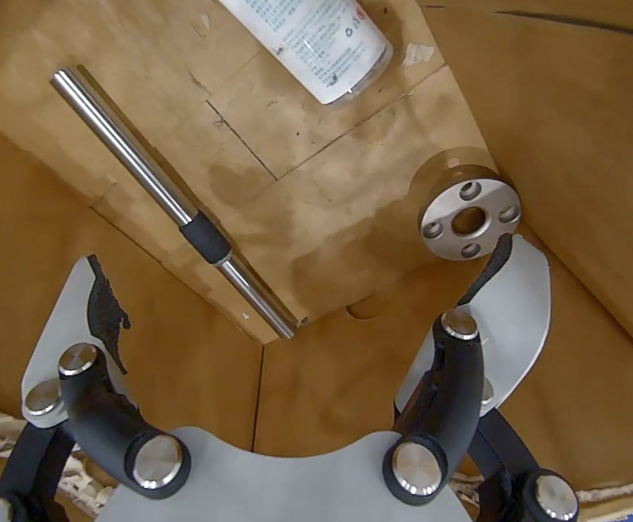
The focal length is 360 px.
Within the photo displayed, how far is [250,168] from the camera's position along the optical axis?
207 mm

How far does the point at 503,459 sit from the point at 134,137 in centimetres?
21.7

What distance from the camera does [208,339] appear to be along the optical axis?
0.885 ft

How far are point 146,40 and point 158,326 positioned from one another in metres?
0.174

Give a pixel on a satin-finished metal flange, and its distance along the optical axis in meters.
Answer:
(469, 220), 0.223 meters

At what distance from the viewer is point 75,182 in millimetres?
212

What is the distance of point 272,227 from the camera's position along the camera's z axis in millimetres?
235

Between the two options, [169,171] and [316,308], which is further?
[316,308]

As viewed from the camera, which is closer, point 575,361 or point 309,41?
point 309,41

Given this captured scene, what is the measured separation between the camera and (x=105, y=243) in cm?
22.4

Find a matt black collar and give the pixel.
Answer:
(203,238)

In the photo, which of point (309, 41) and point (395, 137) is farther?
point (395, 137)

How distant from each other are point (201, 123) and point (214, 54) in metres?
0.038

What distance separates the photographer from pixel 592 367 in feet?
0.595

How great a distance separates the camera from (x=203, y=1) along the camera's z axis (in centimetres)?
15.2

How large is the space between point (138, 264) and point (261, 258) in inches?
3.28

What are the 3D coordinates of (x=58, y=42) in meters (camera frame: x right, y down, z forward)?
(-0.132, -0.110, 0.159)

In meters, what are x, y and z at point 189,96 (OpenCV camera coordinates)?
(-0.071, -0.088, 0.180)

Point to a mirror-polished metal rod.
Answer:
(143,156)

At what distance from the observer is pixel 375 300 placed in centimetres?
27.3
